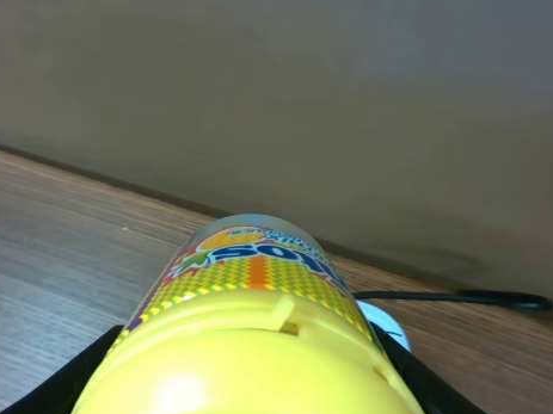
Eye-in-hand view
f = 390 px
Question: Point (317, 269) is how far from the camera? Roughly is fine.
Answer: In camera coordinates, point (317, 269) has a depth of 9 cm.

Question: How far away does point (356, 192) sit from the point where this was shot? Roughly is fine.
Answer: Point (356, 192) is at a depth of 25 cm.

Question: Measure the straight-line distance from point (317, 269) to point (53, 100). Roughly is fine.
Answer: The actual distance between point (317, 269) and point (53, 100) is close to 27 cm.

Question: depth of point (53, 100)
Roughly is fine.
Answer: Point (53, 100) is at a depth of 27 cm.

